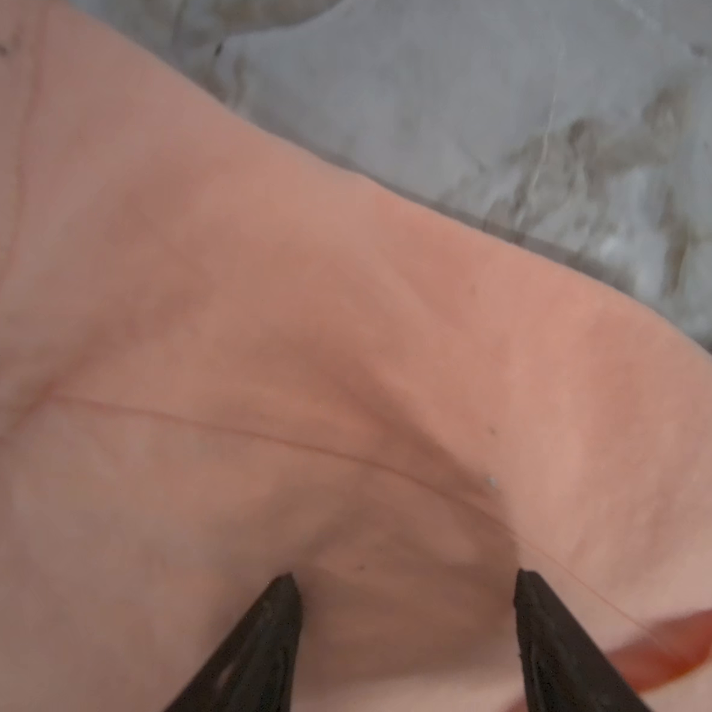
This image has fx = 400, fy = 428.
> To point the jaws dead-on at the peach cloth at pixel 191,373, how much should they move horizontally and vertically in the gripper frame in meters?
0.050 to the left, 0.044 up
> fingertips to the peach cloth at pixel 191,373, forward component along the gripper's axis only in meters? Just the number.
0.024
